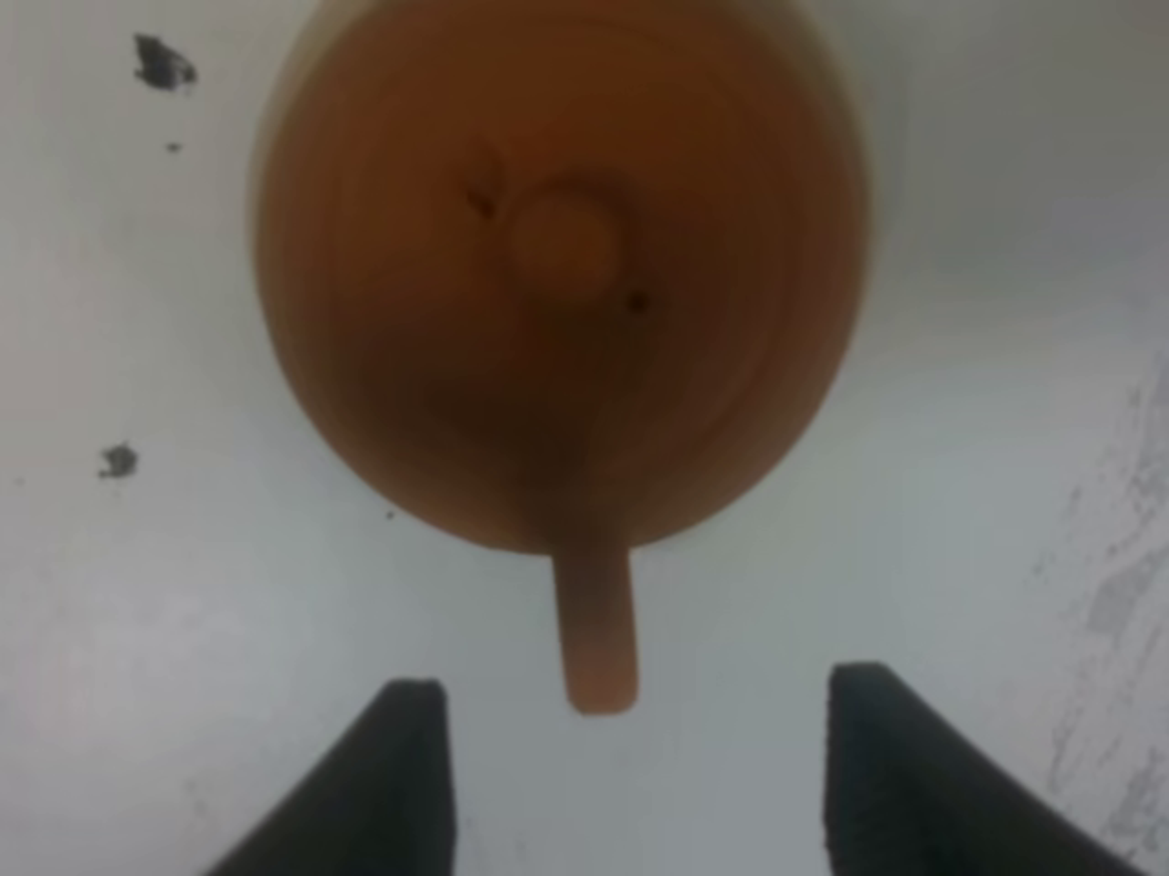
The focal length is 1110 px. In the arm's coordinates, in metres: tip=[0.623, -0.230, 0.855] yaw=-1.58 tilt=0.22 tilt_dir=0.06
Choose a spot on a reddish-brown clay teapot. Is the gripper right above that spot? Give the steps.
Reddish-brown clay teapot: pixel (561, 333)
Going straight down, the gripper lands at: (591, 501)
Error right in the image ~ -0.006 m
Error up in the image ~ 0.039 m
Image right, in the arm's axes = (cos(yaw), sin(yaw)) = (cos(-1.58), sin(-1.58)) = (-0.009, -1.000)
Image up, in the arm's axes = (-sin(yaw), cos(yaw)) = (1.000, -0.009)
Move = error right * image right + error up * image up = -0.006 * (-0.009, -1.000) + 0.039 * (1.000, -0.009) = (0.039, 0.006) m
Goal = tip + move = (0.623, -0.230) + (0.039, 0.006) = (0.662, -0.224) m
Distance to move = sqrt(0.039**2 + 0.006**2) = 0.039 m
Lined up (within 0.02 m)? 0.039 >= 0.02, so no
